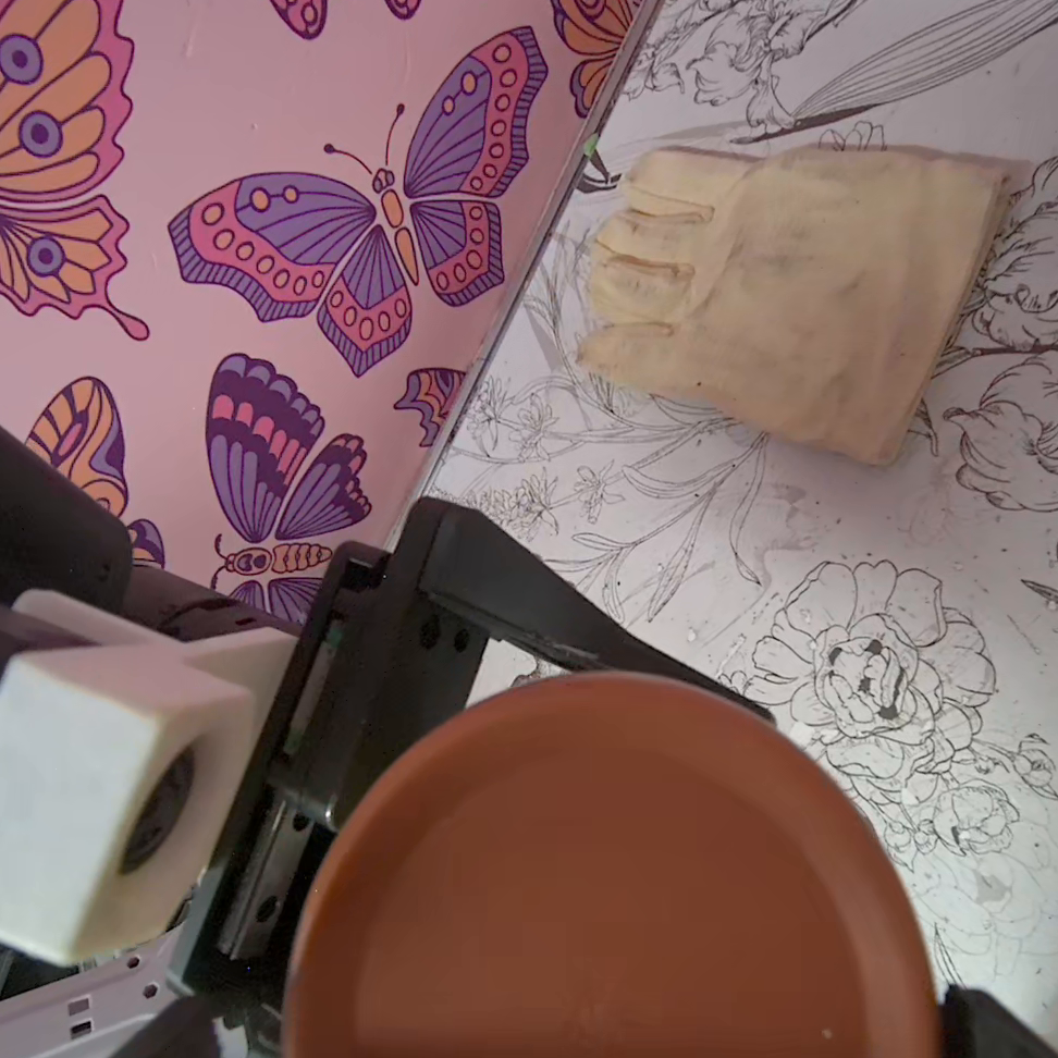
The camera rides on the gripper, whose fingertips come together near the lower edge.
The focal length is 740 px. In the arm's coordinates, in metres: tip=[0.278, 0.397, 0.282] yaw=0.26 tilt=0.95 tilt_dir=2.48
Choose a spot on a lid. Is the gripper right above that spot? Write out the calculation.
Lid: at (610, 988)
Spot straight below the gripper: (578, 1041)
Gap right in the image ≈ 0.008 m
Gap up in the image ≈ 0.007 m
Image right, in the arm's axes = (cos(yaw), sin(yaw)) = (cos(0.26), sin(0.26)) = (0.966, 0.257)
Image up, in the arm's axes = (-sin(yaw), cos(yaw)) = (-0.257, 0.966)
Move = gap right × image right + gap up × image up = 0.008 × (0.966, 0.257) + 0.007 × (-0.257, 0.966) = (0.006, 0.009) m
Target = tip + move = (0.278, 0.397) + (0.006, 0.009) = (0.284, 0.406) m
Length of the move = √(0.006² + 0.009²) = 0.011 m
Lined up (within 0.02 m)? 0.011 < 0.02, so yes
